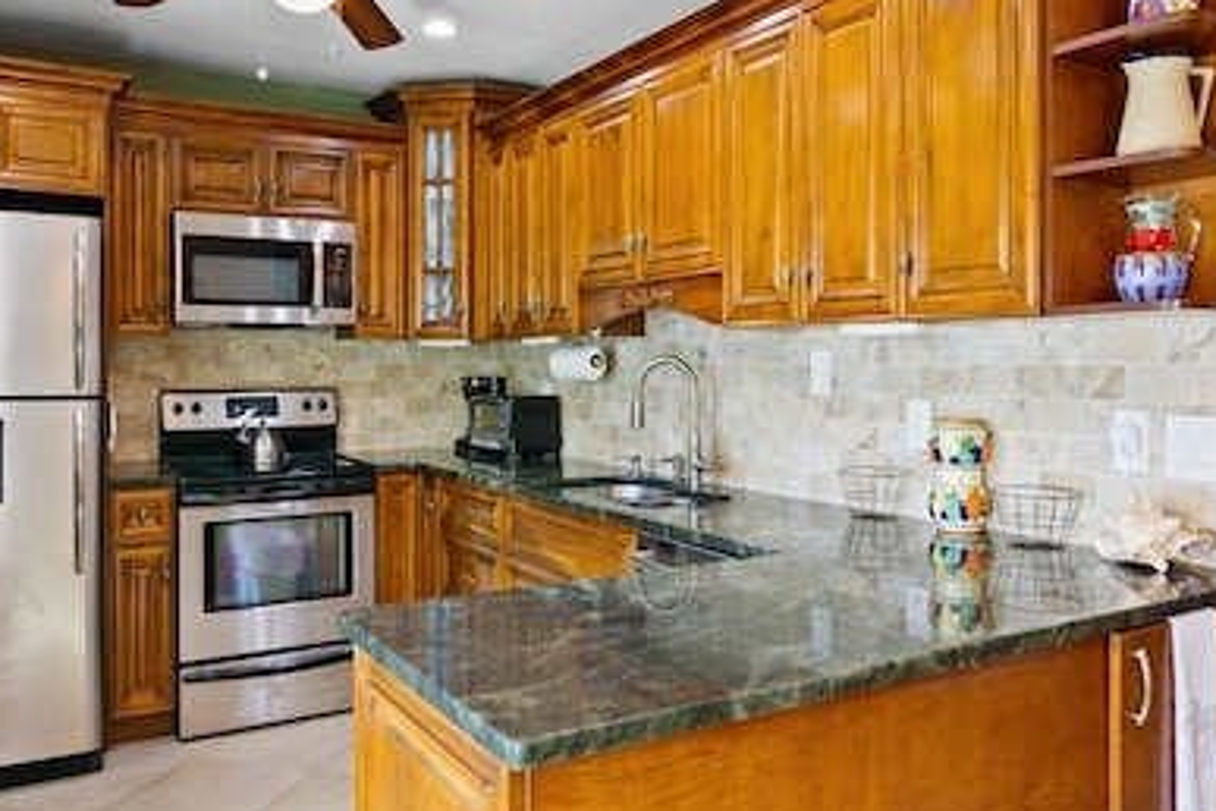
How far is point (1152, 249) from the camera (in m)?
2.152
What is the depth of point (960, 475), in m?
2.670
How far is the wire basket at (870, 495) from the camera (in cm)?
311.5
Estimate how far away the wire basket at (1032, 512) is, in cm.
263.1
